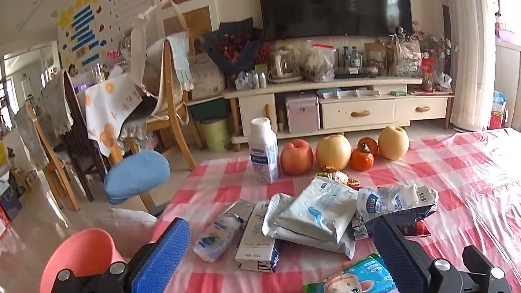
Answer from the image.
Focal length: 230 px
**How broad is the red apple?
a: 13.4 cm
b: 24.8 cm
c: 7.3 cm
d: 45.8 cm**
c

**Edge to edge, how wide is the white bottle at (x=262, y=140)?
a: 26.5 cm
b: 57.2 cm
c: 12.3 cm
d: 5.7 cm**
d

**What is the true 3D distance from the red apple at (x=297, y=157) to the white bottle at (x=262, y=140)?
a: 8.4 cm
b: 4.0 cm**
a

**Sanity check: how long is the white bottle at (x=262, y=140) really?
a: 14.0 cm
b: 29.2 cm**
a

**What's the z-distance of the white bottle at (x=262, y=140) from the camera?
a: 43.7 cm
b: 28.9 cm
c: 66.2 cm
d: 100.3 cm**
a

